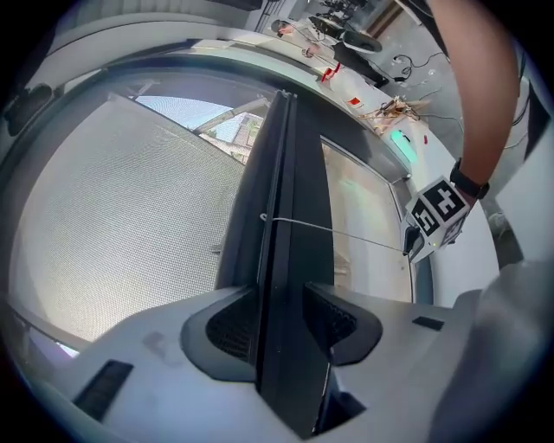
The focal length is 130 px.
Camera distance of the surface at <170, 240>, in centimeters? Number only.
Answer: 33.3
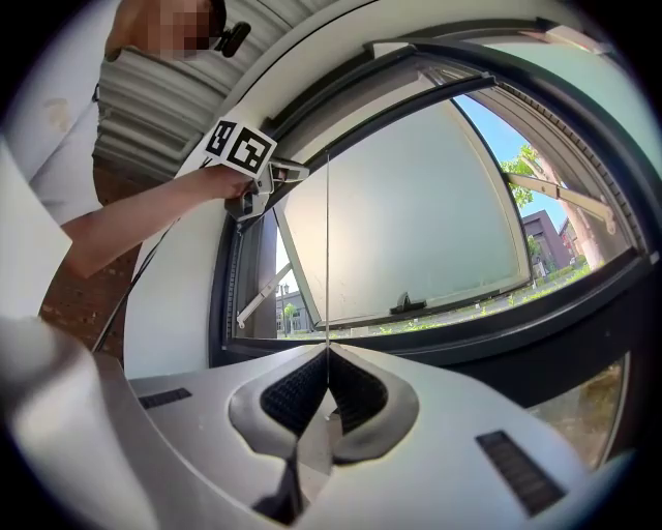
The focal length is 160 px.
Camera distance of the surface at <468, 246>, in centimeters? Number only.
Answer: 37.1
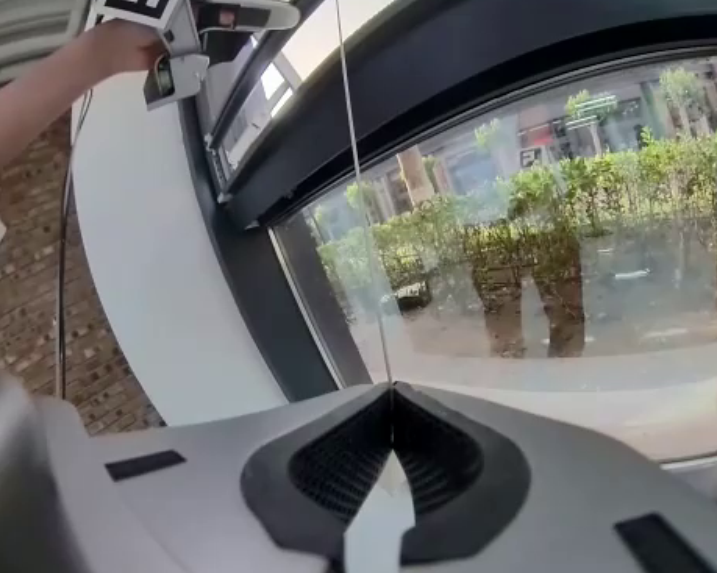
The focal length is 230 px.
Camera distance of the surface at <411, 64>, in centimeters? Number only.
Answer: 14.1
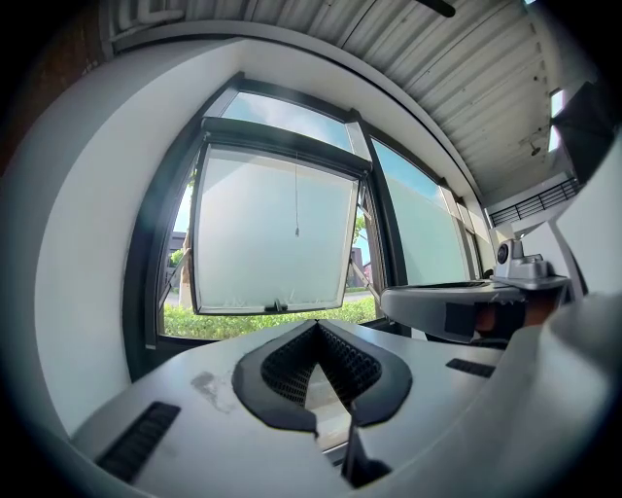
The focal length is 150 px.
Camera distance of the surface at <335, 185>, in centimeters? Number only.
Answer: 77.8
